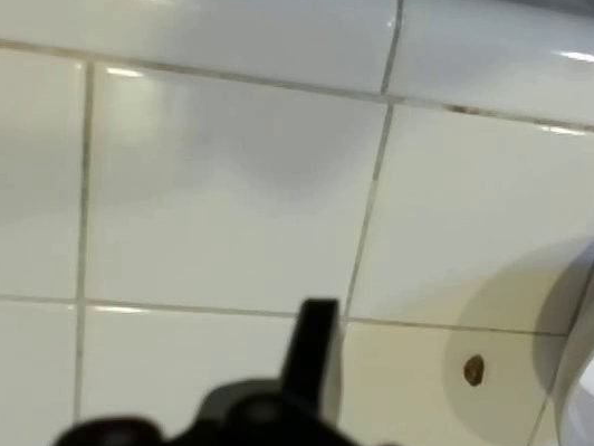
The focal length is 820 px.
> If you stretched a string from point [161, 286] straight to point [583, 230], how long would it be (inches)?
7.3 inches or so.
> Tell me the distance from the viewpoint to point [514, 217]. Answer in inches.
Close to 13.7 inches.
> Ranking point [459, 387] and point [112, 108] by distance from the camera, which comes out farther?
Point [459, 387], by depth.
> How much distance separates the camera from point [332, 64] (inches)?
About 12.2 inches from the camera.
